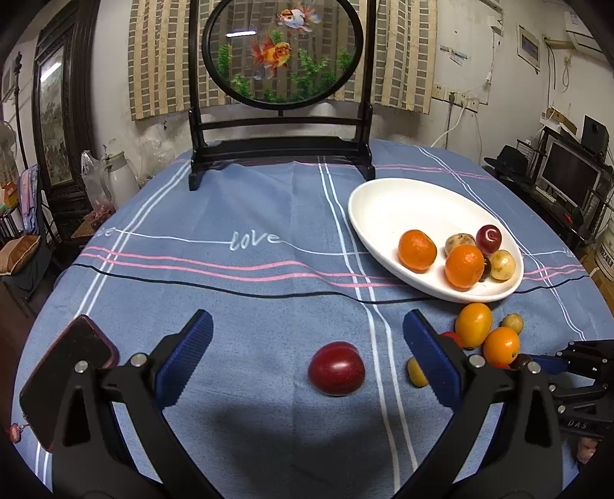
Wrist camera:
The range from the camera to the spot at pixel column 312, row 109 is 38.5 inches.
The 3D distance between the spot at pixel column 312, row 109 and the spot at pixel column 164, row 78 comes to 28.6 inches.
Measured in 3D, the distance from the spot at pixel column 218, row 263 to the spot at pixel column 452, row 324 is 9.9 inches.
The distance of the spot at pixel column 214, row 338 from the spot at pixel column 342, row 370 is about 4.2 inches.
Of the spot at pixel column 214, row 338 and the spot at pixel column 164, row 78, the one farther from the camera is the spot at pixel column 164, row 78.
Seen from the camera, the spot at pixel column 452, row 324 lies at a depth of 7.5 inches.
